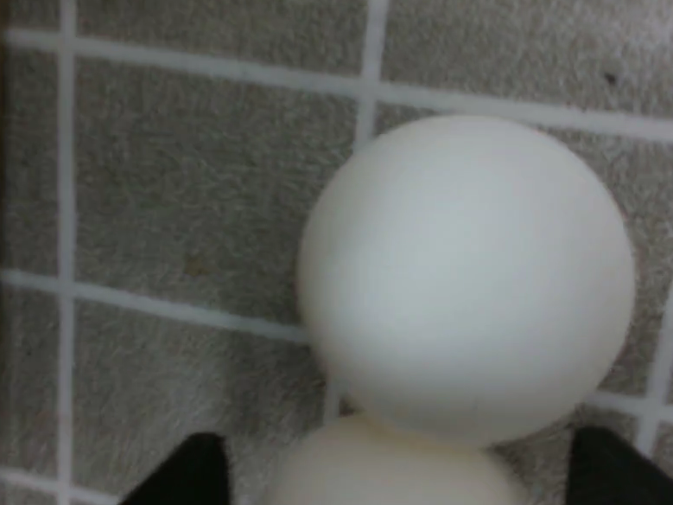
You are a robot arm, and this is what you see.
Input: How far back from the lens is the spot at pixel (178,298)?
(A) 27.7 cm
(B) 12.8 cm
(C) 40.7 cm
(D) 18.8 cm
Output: (B) 12.8 cm
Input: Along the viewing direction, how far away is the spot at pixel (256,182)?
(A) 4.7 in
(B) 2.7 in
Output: (A) 4.7 in
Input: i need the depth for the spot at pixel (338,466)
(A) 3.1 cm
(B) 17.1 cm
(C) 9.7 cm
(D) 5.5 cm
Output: (C) 9.7 cm
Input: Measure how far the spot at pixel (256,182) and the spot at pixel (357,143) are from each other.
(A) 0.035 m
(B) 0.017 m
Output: (B) 0.017 m
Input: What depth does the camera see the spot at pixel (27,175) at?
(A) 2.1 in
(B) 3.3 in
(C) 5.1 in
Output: (C) 5.1 in
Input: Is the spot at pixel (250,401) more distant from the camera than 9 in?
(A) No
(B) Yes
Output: (A) No
